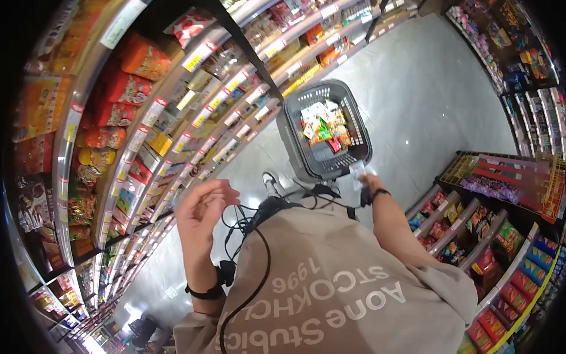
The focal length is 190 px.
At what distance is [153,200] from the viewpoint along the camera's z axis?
0.974m

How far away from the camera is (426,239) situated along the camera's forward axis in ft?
3.259

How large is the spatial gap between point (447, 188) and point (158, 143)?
1.910 m

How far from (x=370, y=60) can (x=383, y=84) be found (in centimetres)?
23.4

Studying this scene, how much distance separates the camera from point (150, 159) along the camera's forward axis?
0.666m

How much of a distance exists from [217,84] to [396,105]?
4.624 feet

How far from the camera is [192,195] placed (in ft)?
0.767

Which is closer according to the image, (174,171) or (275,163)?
(174,171)

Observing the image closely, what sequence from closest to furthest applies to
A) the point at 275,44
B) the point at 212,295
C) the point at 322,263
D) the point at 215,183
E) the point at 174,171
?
the point at 215,183 → the point at 322,263 → the point at 212,295 → the point at 275,44 → the point at 174,171

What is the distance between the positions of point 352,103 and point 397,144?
72.3cm

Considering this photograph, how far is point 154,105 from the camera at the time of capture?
0.401m

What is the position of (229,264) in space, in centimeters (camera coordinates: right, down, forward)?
(-11.6, 18.6, 36.2)

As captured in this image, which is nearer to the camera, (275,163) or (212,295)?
(212,295)

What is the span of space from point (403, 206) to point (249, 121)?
54.22 inches

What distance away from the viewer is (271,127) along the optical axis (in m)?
1.436

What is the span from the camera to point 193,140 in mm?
826

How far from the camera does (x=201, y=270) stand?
0.864 feet

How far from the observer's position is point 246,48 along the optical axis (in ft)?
1.580

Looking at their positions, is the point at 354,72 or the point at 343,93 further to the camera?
the point at 354,72

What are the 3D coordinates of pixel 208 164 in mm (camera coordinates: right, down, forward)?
(-508, -88, 1211)

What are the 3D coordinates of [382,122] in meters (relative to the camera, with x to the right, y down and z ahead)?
(0.815, -0.450, 1.360)

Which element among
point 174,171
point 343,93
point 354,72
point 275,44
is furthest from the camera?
point 354,72

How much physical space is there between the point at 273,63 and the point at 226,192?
0.789 meters
